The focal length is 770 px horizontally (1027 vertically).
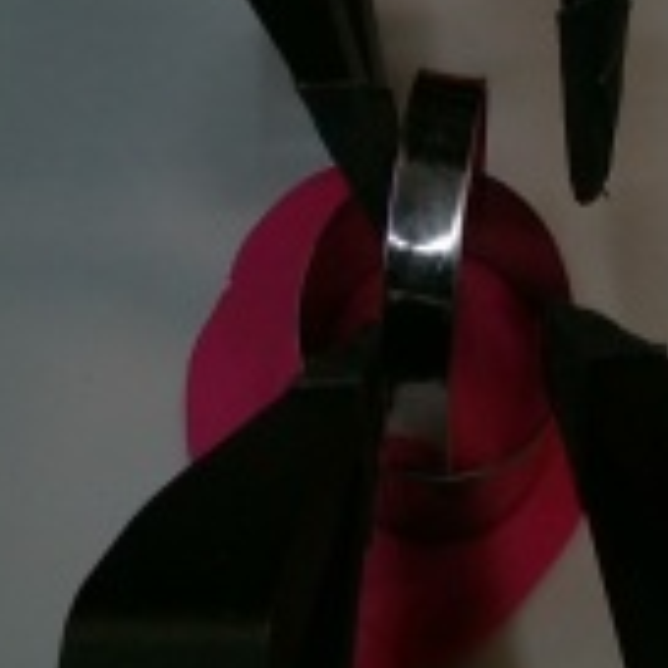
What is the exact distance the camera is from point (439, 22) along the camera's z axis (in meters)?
0.200

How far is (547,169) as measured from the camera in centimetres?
18.1

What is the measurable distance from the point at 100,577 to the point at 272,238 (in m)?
0.102

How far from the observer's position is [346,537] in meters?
0.119

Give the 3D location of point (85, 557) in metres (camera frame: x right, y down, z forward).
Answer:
(-0.048, 0.033, 0.162)

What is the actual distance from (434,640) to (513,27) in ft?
0.394

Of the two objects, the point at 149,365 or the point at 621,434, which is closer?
the point at 621,434

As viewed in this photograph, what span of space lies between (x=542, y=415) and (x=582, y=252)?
0.130ft

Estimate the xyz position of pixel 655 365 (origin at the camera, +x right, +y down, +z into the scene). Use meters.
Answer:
(0.050, 0.004, 0.114)

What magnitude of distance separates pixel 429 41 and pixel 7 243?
0.354 ft

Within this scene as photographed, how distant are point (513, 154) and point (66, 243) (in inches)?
4.17

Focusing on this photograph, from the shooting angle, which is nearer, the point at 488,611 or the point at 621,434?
the point at 621,434

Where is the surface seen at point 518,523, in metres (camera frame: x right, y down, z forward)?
(0.036, 0.028, 0.150)

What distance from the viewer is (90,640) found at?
7.7 cm

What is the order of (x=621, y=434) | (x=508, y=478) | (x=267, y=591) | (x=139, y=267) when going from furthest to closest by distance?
1. (x=139, y=267)
2. (x=508, y=478)
3. (x=621, y=434)
4. (x=267, y=591)

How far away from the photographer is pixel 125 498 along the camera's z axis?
16.5 centimetres

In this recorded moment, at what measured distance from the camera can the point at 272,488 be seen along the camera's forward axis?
9.5cm

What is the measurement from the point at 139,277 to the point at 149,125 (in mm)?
32

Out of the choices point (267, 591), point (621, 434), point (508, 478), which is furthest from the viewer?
point (508, 478)

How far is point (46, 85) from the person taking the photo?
7.97 inches

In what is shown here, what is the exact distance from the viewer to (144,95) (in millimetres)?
199

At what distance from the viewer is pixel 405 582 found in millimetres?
148

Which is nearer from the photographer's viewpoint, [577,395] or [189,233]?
[577,395]
